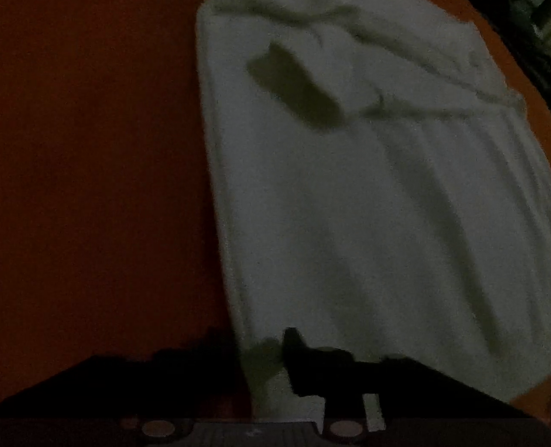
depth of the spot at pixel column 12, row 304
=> roughly 14.0 centimeters
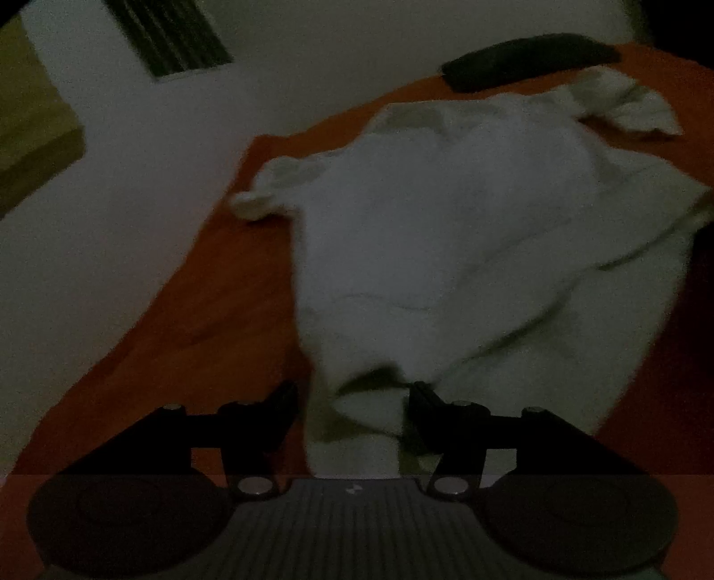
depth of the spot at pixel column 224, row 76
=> roughly 89.0 centimeters
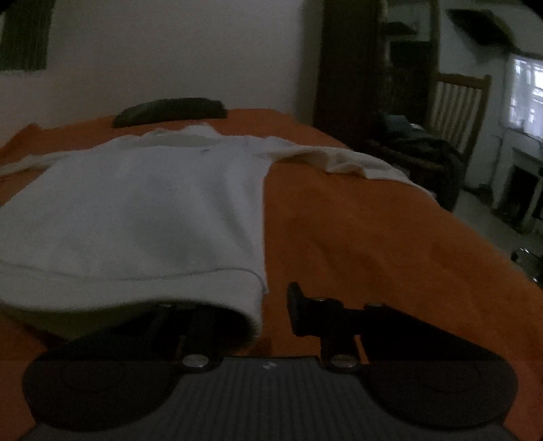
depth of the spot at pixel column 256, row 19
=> roughly 115.1 centimeters
